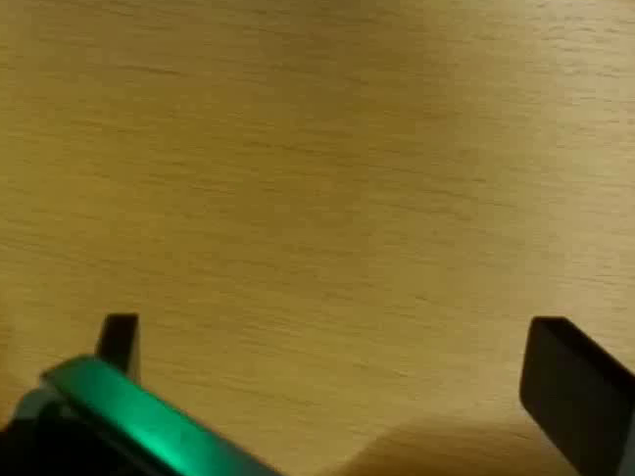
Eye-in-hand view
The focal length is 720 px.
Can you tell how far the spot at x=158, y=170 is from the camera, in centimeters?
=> About 34.2 centimeters.
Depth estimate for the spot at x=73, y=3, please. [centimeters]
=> About 32.7 centimeters.
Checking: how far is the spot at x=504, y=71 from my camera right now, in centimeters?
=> About 32.4 centimeters.
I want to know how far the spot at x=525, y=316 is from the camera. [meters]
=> About 0.348 meters.
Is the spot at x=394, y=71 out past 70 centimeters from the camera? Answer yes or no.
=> No.
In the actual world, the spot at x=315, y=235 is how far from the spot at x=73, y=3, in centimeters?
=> About 15.9 centimeters.
